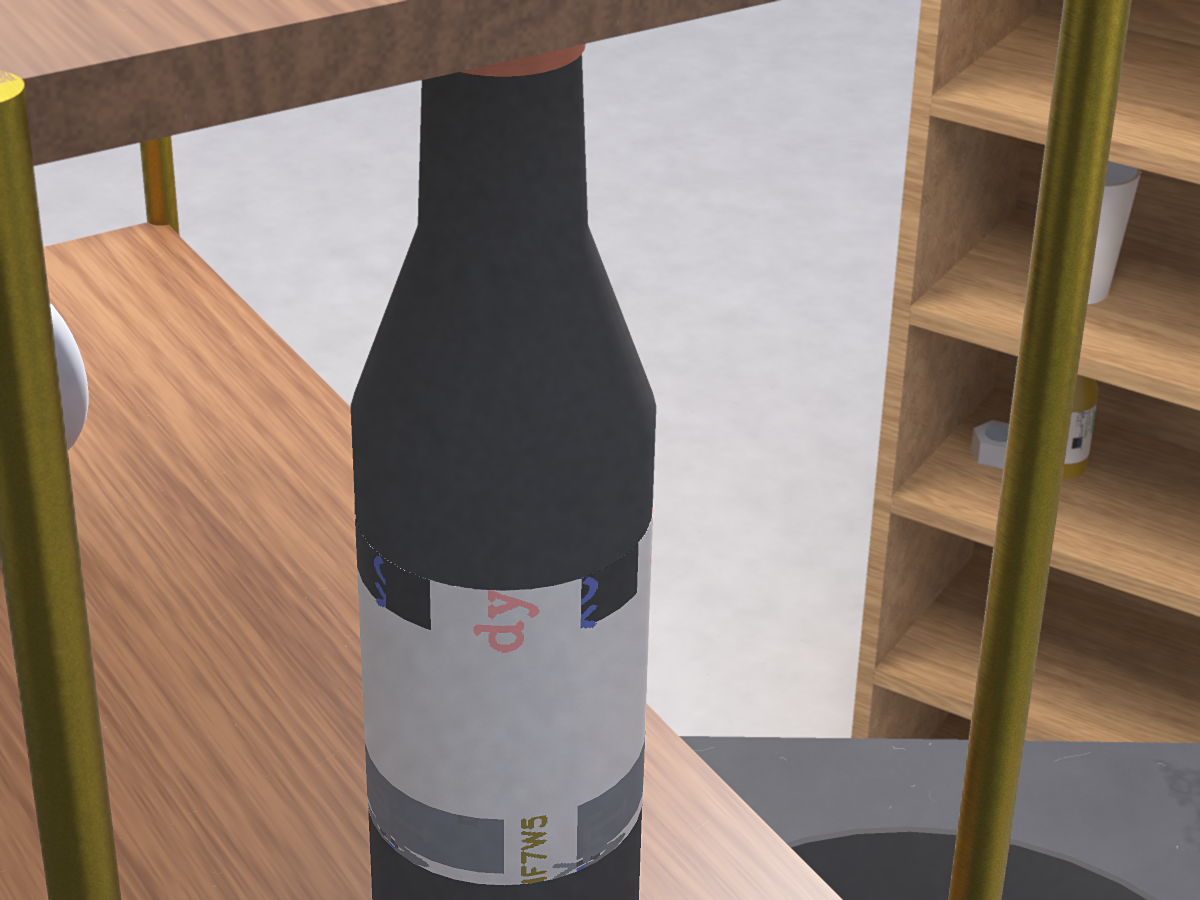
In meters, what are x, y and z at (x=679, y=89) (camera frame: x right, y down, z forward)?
(0.117, -0.529, 3.502)

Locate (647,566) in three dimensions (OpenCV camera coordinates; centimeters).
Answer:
(1.0, 2.3, 47.9)

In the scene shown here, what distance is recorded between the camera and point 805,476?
2.62 m

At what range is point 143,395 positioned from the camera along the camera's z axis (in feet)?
2.41

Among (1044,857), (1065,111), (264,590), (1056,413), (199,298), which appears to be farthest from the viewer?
(1044,857)

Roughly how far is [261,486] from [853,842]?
12.66 inches

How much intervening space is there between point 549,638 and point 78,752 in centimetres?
13.3

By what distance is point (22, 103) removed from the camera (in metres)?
0.30

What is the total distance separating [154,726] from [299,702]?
0.04 meters

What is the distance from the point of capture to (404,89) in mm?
3485

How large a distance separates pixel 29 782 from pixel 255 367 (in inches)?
8.01

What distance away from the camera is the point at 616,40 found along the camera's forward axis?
11.990 ft

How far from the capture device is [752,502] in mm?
2576

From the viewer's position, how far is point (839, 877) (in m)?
0.91

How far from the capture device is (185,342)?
0.76 meters

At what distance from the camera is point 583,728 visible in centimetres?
47.9

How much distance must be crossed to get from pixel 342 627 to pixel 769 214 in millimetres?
2568

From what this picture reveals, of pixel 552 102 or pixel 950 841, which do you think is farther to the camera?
pixel 950 841

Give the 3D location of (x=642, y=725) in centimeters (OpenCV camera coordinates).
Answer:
(0.9, 5.8, 50.2)

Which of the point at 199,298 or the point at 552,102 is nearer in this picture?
the point at 552,102

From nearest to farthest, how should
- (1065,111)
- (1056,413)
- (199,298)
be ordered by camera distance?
1. (1065,111)
2. (1056,413)
3. (199,298)

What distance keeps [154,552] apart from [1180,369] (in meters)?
1.23

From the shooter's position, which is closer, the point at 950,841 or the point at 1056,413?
the point at 1056,413
